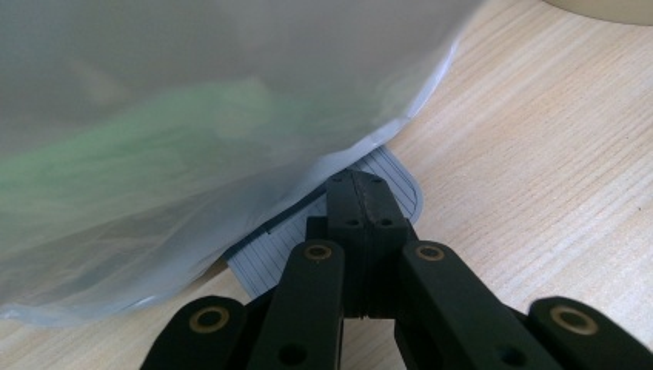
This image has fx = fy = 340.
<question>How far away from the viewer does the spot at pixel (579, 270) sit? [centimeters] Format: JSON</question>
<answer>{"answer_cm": 11.0}</answer>
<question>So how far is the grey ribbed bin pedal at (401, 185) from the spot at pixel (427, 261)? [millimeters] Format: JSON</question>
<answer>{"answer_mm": 60}</answer>
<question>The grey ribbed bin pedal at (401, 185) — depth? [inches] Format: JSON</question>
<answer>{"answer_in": 5.0}</answer>
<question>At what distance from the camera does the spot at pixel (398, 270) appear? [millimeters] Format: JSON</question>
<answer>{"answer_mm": 79}</answer>
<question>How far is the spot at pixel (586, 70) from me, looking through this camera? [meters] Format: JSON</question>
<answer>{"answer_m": 0.141}</answer>
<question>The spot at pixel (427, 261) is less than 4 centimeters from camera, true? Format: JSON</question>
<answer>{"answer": false}</answer>
